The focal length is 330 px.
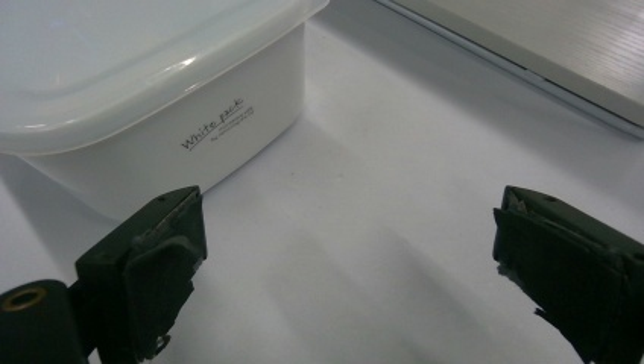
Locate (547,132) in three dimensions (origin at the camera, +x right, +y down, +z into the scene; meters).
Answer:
(0.112, -0.024, 0.162)

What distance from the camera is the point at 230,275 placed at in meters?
0.126

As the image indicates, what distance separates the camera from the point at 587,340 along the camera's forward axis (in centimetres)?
6.5

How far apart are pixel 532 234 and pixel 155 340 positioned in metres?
0.086

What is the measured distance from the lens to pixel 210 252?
0.429 feet

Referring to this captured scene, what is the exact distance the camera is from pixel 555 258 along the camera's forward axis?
0.071 m

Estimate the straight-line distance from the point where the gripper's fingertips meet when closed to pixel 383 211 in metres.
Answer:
0.034

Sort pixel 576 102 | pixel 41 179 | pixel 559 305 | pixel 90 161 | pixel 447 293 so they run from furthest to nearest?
pixel 576 102
pixel 41 179
pixel 447 293
pixel 90 161
pixel 559 305

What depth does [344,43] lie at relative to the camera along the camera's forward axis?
19.7cm

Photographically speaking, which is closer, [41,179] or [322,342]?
[322,342]

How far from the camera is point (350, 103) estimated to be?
0.172 m

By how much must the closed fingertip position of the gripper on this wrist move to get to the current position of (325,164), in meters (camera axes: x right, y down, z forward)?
(-0.007, -0.014, 0.040)

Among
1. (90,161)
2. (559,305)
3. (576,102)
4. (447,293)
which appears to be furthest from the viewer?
(576,102)

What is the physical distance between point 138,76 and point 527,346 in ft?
0.491

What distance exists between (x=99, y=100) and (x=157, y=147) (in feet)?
0.087

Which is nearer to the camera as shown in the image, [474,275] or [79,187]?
[79,187]

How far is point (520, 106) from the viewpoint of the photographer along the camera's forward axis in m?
0.171

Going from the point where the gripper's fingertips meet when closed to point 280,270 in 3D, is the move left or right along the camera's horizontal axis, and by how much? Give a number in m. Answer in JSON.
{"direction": "left", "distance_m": 0.025}

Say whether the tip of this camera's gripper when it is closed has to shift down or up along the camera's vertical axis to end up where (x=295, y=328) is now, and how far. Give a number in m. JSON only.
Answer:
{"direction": "down", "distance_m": 0.046}

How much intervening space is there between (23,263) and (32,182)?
38 mm

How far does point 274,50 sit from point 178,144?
0.047 m

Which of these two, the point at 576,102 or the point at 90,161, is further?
the point at 576,102

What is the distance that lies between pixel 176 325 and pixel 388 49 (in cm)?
17.6

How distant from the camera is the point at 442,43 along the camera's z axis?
0.643 ft

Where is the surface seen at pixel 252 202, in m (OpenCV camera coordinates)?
(-0.029, 0.009, 0.142)

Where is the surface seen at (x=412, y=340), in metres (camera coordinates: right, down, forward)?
(0.032, 0.056, 0.115)

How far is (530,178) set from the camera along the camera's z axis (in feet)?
0.489
